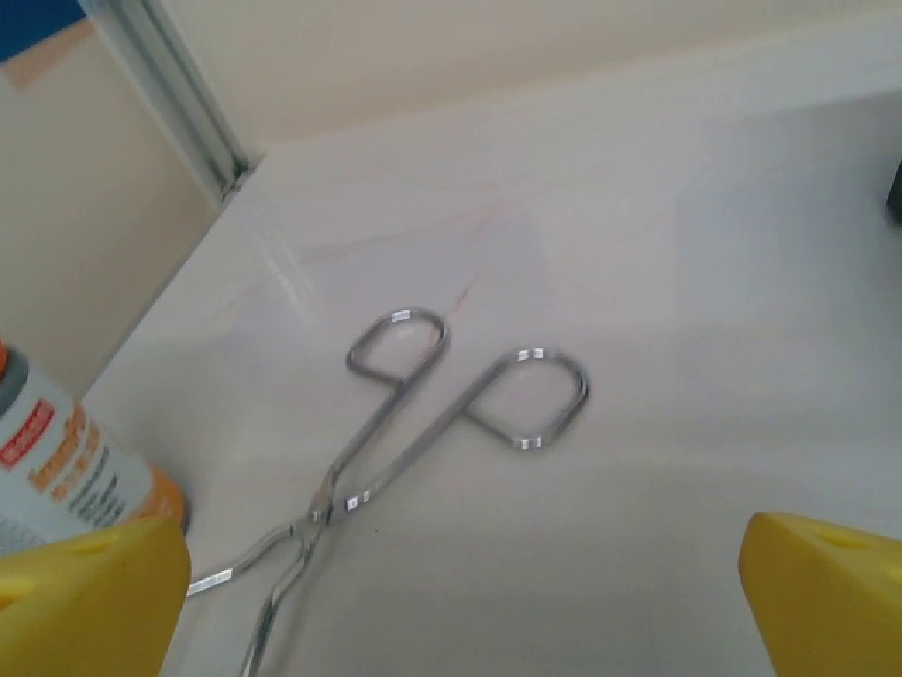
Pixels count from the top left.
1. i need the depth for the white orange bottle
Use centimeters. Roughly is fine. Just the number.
17
